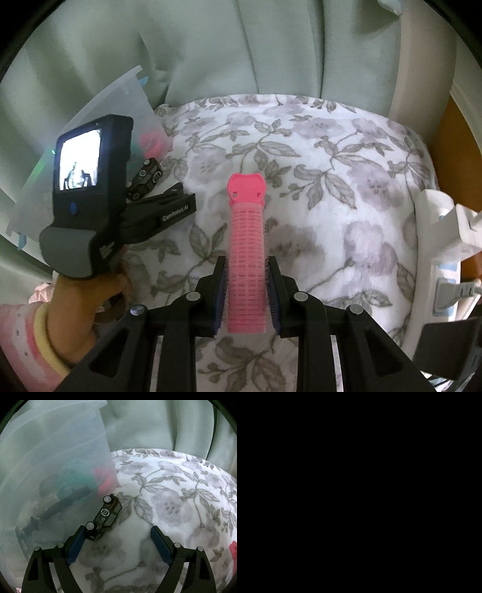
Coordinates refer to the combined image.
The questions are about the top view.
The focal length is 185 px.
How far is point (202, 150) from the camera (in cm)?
26.9
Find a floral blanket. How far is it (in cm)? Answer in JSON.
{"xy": [346, 193], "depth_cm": 17.2}
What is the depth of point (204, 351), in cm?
12.7
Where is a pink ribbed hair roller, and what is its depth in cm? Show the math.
Pixel: (246, 260)
Endpoints: (229, 253), (265, 253)
Size in the image = 265 − 229 = 36 px
Physical size ≈ 2.1 cm
Distance from the camera = focal length × physical size ÷ size in the image = 185 × 2.1 ÷ 36 = 10.8 cm
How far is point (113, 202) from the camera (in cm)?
9.8
